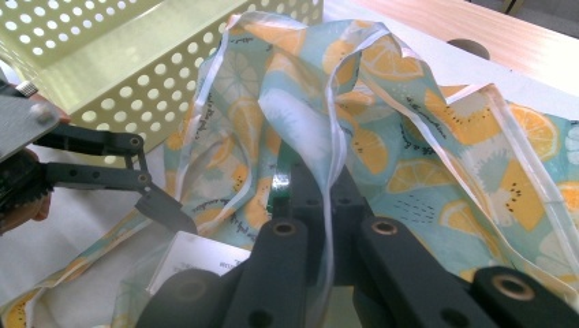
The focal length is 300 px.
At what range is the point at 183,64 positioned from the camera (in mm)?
227

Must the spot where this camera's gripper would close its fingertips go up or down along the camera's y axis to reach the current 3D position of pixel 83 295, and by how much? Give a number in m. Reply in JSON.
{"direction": "down", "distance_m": 0.090}

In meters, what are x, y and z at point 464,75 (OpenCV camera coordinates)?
(0.167, -0.083, 0.280)

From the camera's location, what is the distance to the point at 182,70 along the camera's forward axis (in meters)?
0.230

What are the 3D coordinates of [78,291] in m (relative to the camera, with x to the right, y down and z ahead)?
(-0.156, 0.095, 0.218)

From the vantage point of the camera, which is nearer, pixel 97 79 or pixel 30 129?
pixel 30 129

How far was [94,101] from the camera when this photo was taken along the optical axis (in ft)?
0.635

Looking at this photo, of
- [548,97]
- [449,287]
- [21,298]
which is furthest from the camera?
[548,97]

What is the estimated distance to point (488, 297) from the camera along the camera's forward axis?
0.054m

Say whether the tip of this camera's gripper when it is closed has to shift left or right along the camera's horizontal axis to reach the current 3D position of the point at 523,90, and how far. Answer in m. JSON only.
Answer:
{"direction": "right", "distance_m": 0.204}

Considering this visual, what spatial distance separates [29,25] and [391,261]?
407 millimetres

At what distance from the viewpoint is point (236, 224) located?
0.227m

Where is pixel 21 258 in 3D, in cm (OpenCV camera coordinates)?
(-21.3, 7.6, 23.5)

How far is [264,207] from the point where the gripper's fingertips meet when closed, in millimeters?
123

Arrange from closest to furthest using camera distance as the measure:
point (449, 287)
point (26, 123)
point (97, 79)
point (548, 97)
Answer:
point (449, 287) < point (26, 123) < point (548, 97) < point (97, 79)

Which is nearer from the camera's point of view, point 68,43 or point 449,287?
point 449,287

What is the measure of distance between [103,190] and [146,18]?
0.230 metres

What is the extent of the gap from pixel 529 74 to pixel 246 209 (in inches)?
12.21

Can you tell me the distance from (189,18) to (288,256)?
0.371m

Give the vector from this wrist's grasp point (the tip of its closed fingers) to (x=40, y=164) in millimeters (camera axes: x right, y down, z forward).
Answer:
(-137, -6, 39)

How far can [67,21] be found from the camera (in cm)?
32.1

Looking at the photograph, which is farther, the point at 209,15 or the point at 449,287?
the point at 209,15

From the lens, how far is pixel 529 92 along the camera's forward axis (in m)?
0.266

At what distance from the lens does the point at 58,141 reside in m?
0.163

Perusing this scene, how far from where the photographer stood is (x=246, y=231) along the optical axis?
0.732ft

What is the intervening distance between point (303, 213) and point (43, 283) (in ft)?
0.802

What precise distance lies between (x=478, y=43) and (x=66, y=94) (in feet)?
1.480
